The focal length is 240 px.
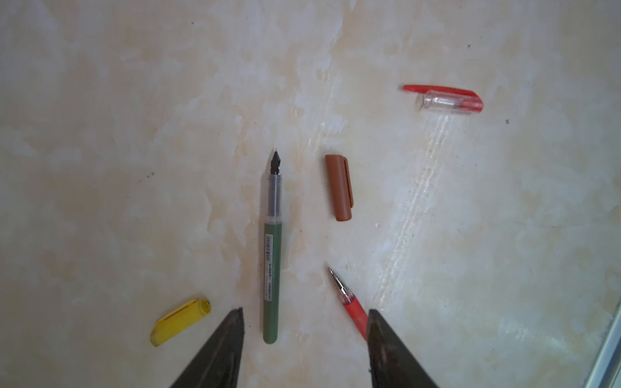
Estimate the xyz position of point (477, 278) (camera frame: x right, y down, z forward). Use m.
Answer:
(0.119, 0.056, 0.174)

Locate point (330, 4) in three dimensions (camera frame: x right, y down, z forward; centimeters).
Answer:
(1.3, -11.7, 15.1)

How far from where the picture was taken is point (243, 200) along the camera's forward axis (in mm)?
163

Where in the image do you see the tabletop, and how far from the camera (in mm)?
(118, 90), 154 mm

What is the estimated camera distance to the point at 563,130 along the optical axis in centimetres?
16.5

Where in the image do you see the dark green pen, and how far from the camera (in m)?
(271,257), 0.160 m

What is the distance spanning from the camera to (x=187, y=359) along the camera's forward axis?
175 mm

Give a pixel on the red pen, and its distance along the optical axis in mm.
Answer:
[350,302], 165 mm

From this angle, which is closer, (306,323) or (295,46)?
(295,46)

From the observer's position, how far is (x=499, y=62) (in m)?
0.159

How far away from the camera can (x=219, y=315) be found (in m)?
0.172

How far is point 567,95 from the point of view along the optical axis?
162mm

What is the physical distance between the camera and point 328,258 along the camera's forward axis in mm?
169

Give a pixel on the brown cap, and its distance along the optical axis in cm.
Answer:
[340,187], 15.6 cm

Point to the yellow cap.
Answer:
(180,322)

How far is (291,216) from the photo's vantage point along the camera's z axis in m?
0.166

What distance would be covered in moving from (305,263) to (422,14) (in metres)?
0.176

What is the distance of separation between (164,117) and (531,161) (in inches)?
9.99

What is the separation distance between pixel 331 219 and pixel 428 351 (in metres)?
0.117

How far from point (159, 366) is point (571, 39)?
35.8 centimetres
